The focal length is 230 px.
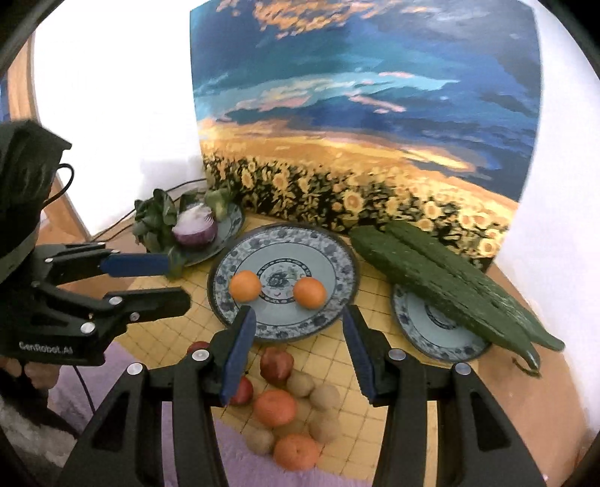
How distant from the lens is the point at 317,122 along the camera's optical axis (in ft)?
0.819

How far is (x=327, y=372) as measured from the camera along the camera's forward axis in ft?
0.635

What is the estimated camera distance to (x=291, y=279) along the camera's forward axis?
0.271 m

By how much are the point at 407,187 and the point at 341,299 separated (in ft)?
0.505

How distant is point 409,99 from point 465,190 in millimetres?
122

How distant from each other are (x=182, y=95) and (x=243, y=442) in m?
0.530

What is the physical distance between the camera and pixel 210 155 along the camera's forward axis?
35.5 centimetres

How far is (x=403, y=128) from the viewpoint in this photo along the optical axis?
0.686 ft

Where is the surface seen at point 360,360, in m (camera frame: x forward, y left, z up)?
(0.084, -0.024, -0.044)

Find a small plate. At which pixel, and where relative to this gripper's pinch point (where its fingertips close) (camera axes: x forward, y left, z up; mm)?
(435, 330), offset (76, -142, -48)

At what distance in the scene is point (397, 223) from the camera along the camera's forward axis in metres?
0.265

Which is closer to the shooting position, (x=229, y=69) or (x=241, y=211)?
(x=229, y=69)

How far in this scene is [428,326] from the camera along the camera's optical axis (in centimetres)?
21.0

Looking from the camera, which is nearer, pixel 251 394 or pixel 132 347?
pixel 251 394

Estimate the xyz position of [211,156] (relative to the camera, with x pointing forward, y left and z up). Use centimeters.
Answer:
(35.5, 15.6, 16.5)

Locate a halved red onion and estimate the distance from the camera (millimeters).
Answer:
(195, 229), 278 millimeters

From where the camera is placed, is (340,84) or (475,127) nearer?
(475,127)

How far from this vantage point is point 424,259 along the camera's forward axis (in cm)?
21.5

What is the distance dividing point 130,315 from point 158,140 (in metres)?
0.429
